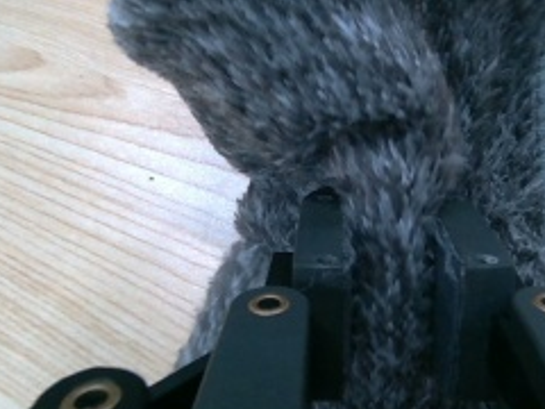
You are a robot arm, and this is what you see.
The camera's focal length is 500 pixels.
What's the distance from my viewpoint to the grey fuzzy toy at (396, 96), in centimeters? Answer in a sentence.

The depth of the grey fuzzy toy at (396, 96) is 8 cm.

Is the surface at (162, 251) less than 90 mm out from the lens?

No

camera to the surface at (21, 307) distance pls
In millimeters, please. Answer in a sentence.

In this image, the depth of the surface at (21, 307) is roughly 153 mm.

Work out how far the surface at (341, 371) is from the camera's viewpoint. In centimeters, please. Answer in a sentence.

In camera coordinates, the surface at (341, 371) has a depth of 7 cm.

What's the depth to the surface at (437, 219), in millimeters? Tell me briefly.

The depth of the surface at (437, 219) is 82 mm.

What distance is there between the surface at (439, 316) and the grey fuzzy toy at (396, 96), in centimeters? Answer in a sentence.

The real-world distance between the surface at (439, 316) and the grey fuzzy toy at (396, 96) is approximately 4 cm.

